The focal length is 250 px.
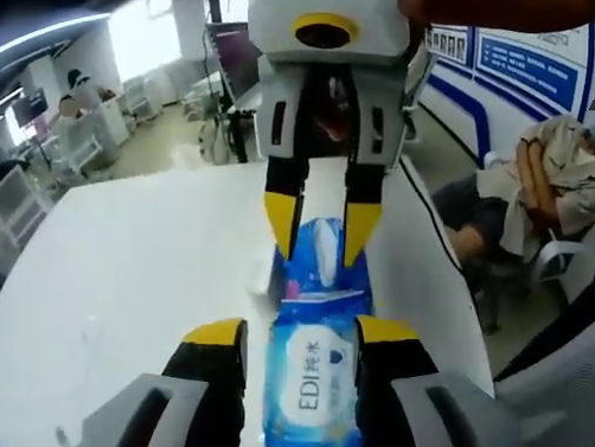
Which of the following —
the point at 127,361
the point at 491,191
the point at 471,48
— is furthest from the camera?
the point at 471,48

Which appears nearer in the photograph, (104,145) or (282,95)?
(282,95)

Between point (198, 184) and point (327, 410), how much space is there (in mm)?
521

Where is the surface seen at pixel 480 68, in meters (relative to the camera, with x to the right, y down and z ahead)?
(1.529, -1.263, 1.352)

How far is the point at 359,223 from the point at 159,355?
1.034 ft

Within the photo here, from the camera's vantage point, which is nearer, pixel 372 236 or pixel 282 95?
pixel 282 95

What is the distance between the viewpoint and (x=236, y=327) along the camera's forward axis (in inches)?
4.01

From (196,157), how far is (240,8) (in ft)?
9.305

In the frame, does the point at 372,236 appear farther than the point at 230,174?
No

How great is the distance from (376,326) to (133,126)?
14.904ft

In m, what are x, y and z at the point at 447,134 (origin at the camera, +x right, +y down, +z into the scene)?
(1.595, -0.923, 2.190)

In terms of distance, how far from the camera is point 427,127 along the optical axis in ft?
7.633

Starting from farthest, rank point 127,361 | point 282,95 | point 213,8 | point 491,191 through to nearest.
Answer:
point 491,191 → point 213,8 → point 127,361 → point 282,95

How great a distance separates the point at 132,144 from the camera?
2.956 metres

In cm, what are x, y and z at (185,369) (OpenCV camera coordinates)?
(-3.6, 4.8, 6.5)

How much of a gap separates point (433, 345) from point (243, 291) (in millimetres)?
266

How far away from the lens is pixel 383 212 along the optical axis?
425 millimetres

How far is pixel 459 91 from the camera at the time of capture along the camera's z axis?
5.886 feet

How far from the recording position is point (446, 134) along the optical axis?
219.5cm

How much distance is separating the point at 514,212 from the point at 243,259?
0.835 meters

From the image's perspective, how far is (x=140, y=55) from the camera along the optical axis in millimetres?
3152

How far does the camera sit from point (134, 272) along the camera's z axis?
1.239ft

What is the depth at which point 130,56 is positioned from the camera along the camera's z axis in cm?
311.4
